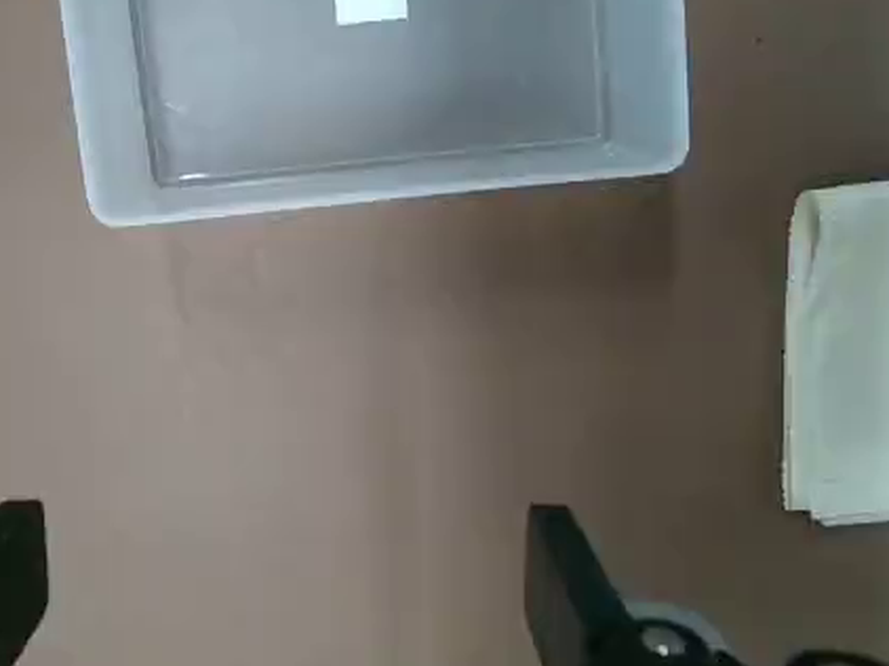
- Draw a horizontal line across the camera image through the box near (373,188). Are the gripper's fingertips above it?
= no
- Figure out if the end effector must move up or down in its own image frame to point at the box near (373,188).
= up
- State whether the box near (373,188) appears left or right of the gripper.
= right
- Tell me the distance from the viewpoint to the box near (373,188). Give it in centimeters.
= 44.9
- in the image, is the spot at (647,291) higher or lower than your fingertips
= higher
